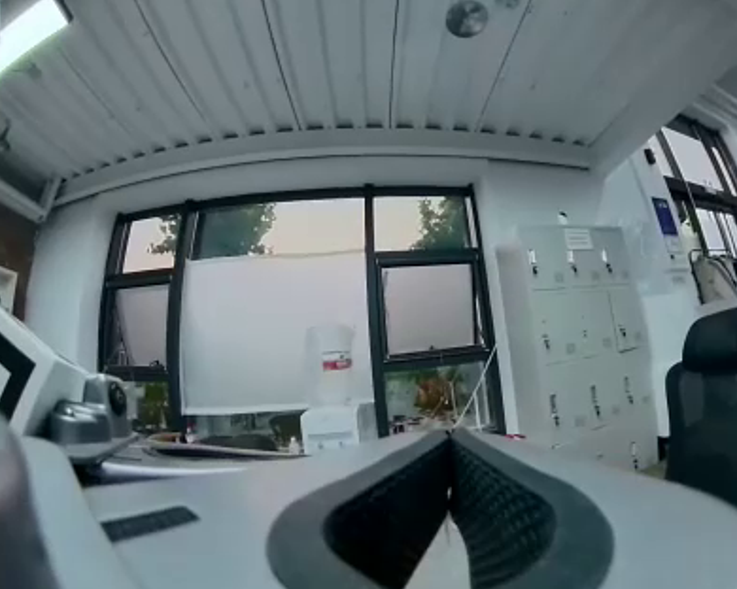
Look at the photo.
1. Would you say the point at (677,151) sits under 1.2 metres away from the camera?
no
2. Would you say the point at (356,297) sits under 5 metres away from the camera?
yes
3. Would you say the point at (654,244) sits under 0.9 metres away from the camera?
no
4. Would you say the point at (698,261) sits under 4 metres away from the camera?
yes
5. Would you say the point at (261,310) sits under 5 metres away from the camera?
yes
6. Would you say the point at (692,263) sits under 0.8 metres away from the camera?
no
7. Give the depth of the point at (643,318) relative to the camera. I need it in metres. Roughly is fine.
1.3
